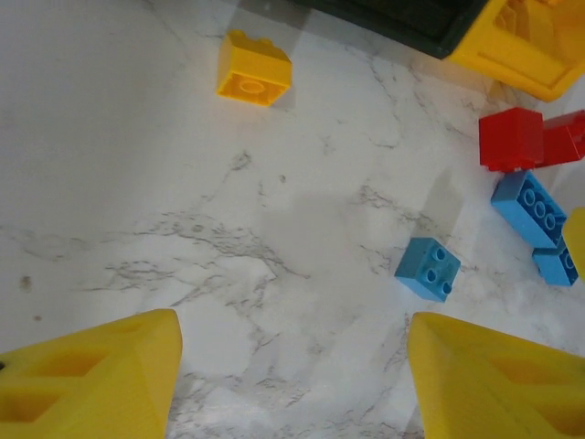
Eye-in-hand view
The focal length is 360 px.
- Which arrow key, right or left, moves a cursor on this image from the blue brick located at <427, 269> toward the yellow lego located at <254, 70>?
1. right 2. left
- 2
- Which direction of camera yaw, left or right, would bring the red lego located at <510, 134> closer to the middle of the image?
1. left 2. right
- 2
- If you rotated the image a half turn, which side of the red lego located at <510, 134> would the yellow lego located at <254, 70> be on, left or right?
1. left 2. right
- 2
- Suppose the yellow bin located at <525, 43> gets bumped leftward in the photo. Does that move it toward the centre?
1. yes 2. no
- 1
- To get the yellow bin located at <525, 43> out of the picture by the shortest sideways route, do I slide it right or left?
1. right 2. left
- 1
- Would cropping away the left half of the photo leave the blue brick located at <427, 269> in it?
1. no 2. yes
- 2
